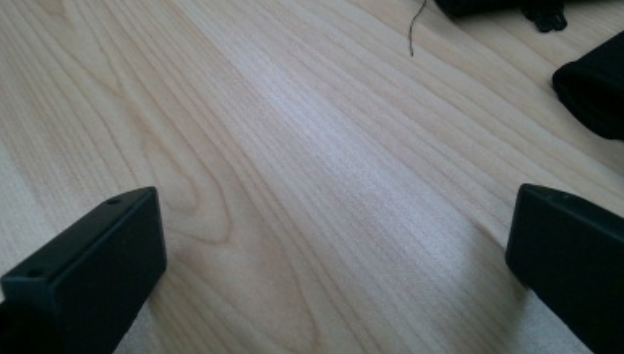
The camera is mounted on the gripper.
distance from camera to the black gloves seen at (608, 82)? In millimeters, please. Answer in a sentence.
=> From the viewpoint of this photo, the black gloves seen at (608, 82) is 109 millimeters away.
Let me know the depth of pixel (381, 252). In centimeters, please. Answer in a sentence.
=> Pixel (381, 252) appears at a camera distance of 9.7 centimeters.
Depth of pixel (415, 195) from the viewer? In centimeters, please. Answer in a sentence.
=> Seen from the camera, pixel (415, 195) lies at a depth of 10.5 centimeters.
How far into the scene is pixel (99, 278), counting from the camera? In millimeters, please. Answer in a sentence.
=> The distance between the lens and pixel (99, 278) is 58 millimeters.
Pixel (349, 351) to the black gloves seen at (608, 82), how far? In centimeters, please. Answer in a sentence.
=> Measured in 3D, the distance from pixel (349, 351) to the black gloves seen at (608, 82) is 11.1 centimeters.
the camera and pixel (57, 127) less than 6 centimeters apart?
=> No
